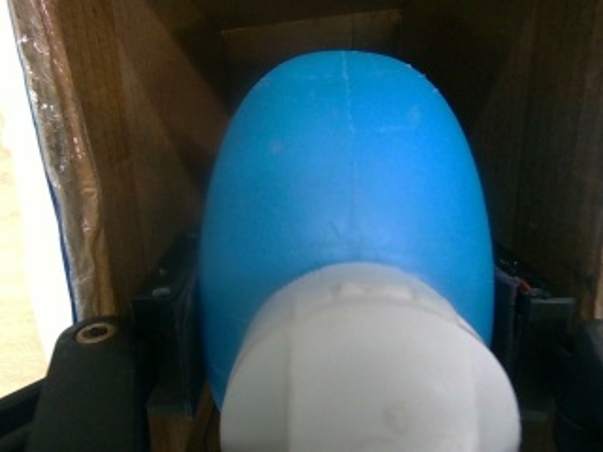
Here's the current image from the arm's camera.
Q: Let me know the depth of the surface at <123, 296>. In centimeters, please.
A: 7.1 cm
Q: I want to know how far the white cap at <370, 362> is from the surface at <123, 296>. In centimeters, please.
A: 4.4 cm
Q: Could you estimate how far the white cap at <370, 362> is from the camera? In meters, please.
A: 0.052 m
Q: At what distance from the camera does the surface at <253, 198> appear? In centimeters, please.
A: 7.1 cm
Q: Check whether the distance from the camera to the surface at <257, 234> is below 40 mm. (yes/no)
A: no
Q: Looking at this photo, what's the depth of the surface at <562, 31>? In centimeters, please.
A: 8.0 cm
